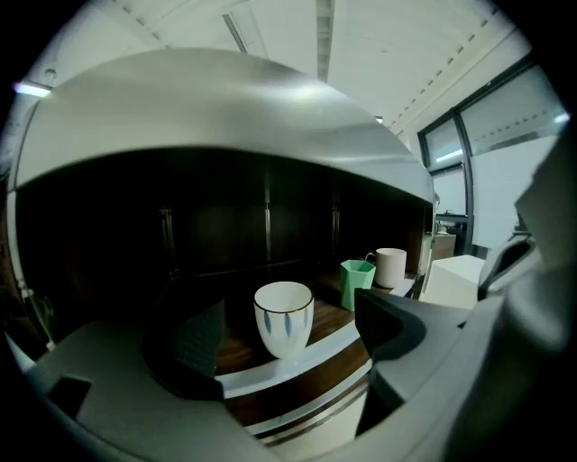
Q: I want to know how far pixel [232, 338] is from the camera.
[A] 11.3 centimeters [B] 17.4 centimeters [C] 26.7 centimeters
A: B
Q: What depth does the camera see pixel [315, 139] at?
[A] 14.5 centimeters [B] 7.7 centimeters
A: B
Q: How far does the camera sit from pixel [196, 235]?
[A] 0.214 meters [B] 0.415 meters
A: B
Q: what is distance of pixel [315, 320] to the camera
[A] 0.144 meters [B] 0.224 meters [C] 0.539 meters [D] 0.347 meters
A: B
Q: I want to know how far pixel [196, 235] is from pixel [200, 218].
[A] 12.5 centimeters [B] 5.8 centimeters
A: B
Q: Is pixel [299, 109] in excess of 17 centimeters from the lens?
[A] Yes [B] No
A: B
